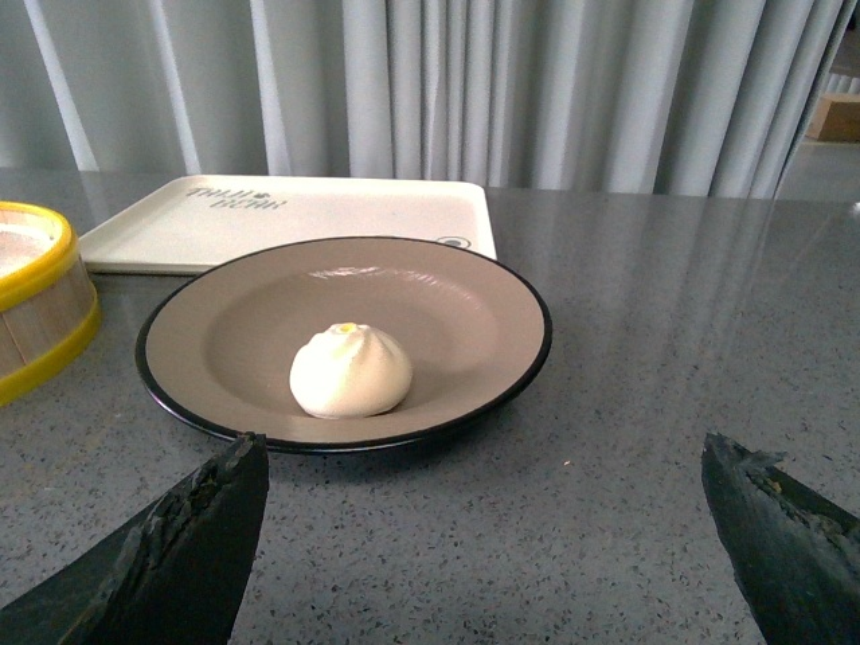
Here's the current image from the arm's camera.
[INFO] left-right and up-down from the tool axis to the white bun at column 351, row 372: 0.04m left and 0.07m down
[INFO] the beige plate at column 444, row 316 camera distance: 0.35m
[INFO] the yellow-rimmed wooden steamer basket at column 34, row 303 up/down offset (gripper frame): 0.07m down
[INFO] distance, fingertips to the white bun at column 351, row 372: 0.14m
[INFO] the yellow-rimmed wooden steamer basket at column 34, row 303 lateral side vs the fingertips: left
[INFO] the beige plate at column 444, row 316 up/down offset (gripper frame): 0.10m down
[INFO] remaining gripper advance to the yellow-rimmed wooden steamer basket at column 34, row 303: 0.20m
